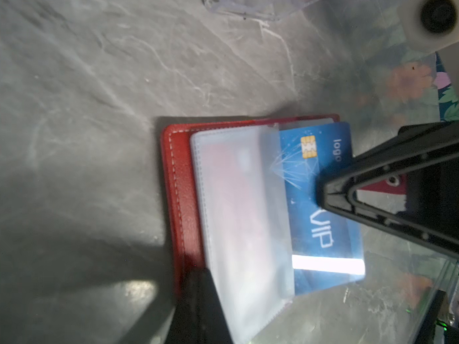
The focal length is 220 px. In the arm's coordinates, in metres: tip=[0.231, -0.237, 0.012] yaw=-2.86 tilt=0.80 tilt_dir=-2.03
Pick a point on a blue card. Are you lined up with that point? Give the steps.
Blue card: pixel (324, 246)
Spot straight below the gripper: (186, 273)
Error right in the picture: about 0.075 m
Error up in the picture: about 0.005 m
Picture right, in the arm's axes = (cos(yaw), sin(yaw)) = (cos(-2.86), sin(-2.86)) = (-0.961, -0.278)
Picture up, in the arm's axes = (-sin(yaw), cos(yaw)) = (0.278, -0.961)
Move = error right * picture right + error up * picture up = 0.075 * (-0.961, -0.278) + 0.005 * (0.278, -0.961) = (-0.071, -0.026) m
New position = tip + move = (0.231, -0.237) + (-0.071, -0.026) = (0.160, -0.263) m
Distance to move = sqrt((-0.071)^2 + (-0.026)^2) = 0.076 m
Lined up (within 0.02 m)? 0.076 >= 0.02, so no
